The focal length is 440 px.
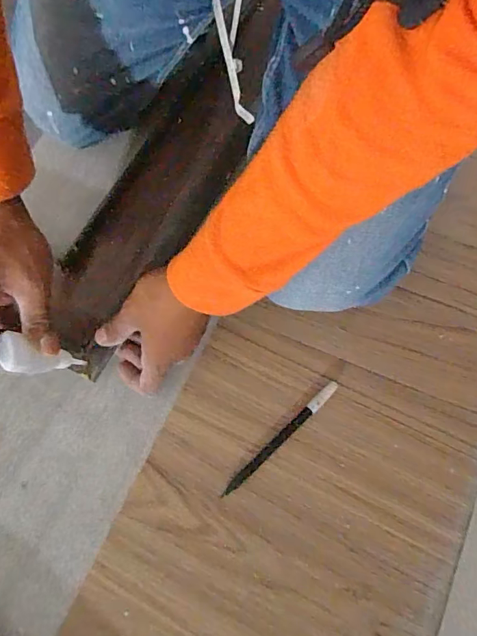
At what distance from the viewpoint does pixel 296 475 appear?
41.1 cm

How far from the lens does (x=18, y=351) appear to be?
0.345 metres

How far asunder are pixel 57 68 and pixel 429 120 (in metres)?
0.366

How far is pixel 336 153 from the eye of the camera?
0.822 ft

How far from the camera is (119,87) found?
45.1cm

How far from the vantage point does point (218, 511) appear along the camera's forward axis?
15.87 inches

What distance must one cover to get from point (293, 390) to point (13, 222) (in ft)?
0.932

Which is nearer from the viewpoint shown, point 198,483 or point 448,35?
point 448,35

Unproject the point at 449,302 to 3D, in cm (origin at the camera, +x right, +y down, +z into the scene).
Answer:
(22.2, -1.6, 46.7)

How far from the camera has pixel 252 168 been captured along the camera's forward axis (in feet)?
0.996

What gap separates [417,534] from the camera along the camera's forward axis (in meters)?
0.388

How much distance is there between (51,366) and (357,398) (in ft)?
0.924

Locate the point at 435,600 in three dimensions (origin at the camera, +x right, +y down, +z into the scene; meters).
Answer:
(0.165, 0.235, 0.371)

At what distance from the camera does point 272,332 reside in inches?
17.84

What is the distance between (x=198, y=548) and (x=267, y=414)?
0.435 ft

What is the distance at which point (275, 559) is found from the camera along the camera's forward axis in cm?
38.7

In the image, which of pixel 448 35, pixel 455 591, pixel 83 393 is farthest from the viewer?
pixel 83 393

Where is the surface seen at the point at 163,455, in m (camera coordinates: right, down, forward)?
(-0.071, 0.131, 0.422)

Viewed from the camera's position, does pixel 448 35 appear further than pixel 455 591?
No

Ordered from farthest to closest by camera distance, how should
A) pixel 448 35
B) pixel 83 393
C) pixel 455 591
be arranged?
pixel 83 393
pixel 455 591
pixel 448 35

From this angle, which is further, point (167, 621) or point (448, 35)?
point (167, 621)

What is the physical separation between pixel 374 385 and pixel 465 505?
0.128 metres

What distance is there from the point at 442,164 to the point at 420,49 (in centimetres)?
6.3
